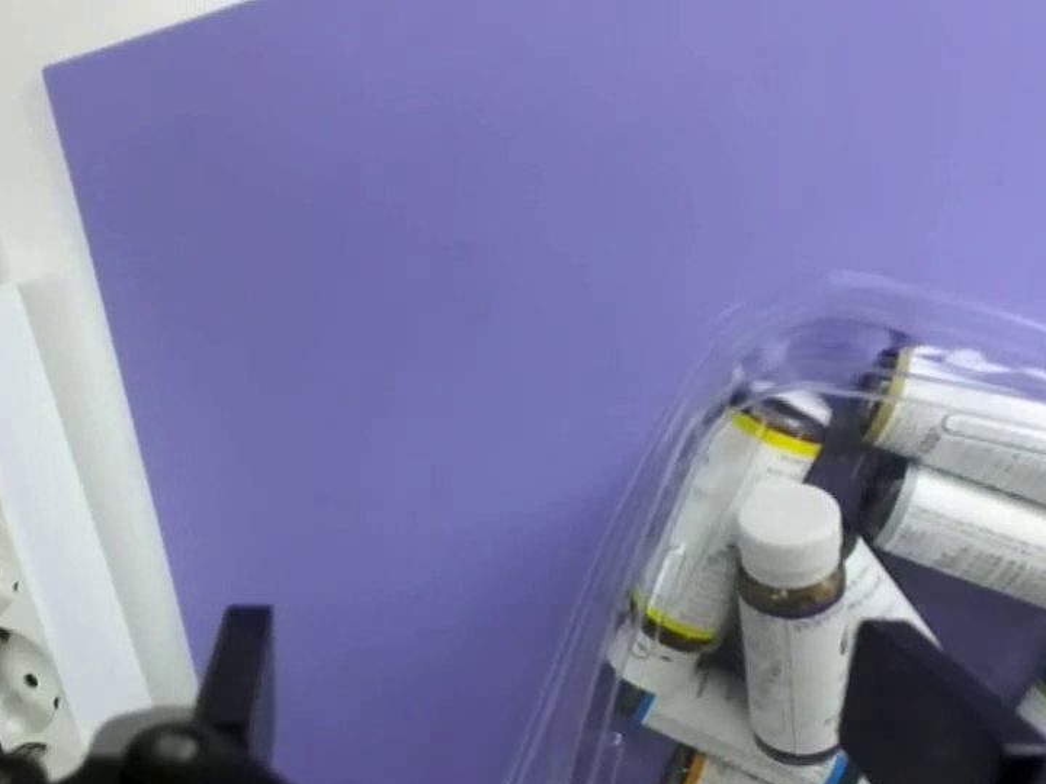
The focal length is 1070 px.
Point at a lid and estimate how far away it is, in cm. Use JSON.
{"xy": [789, 535], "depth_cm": 23.0}
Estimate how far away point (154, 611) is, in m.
0.376
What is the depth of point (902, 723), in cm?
14.4
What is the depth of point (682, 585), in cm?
25.7
